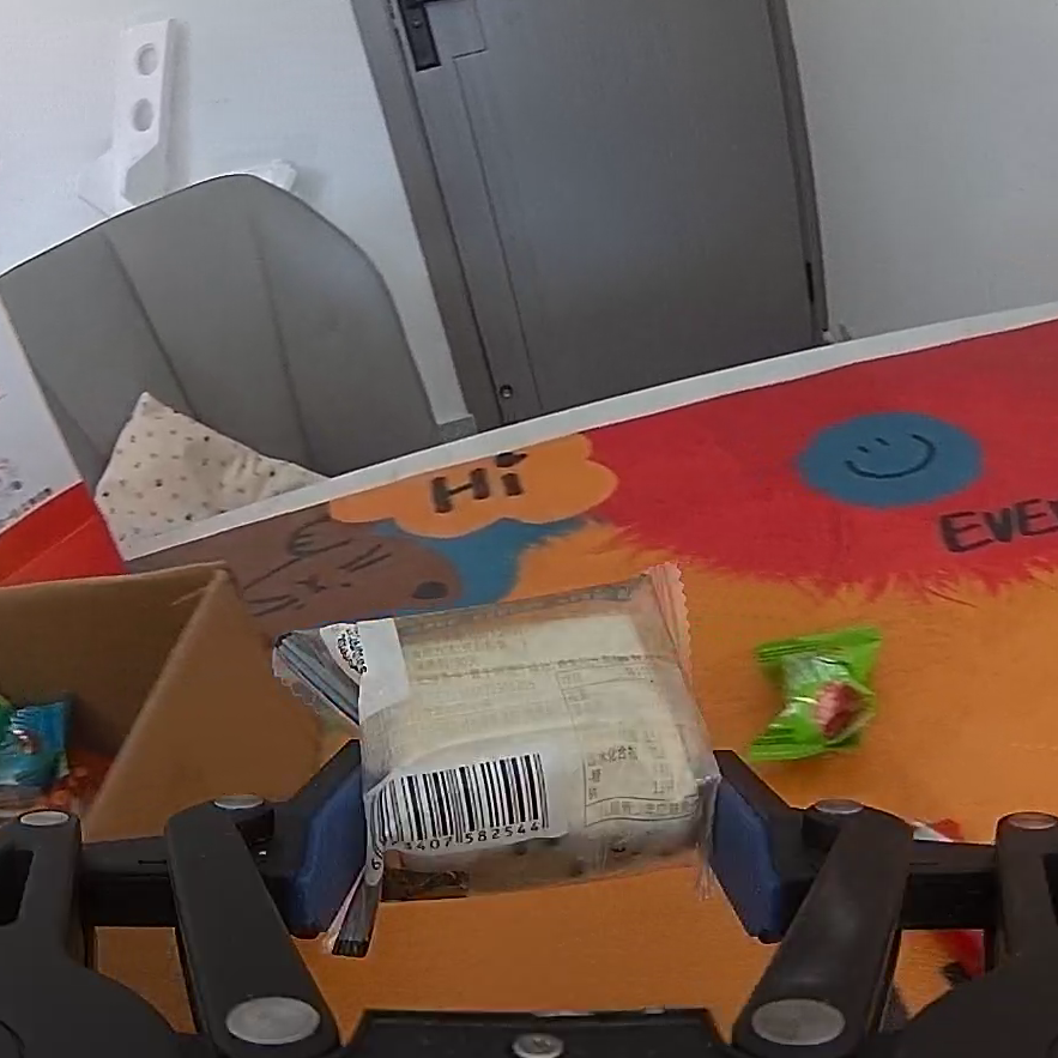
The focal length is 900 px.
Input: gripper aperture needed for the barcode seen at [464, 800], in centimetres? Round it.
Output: Around 1 cm across.
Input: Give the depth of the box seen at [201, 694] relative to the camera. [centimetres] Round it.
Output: The box seen at [201, 694] sits about 24 cm away.
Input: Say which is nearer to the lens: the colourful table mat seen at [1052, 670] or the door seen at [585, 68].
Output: Closer: the colourful table mat
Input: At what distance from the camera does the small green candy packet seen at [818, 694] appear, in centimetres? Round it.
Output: Roughly 28 cm from the viewpoint.
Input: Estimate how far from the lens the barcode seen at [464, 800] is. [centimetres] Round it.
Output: 11 cm or so.
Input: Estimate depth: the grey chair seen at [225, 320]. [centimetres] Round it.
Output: 89 cm or so.
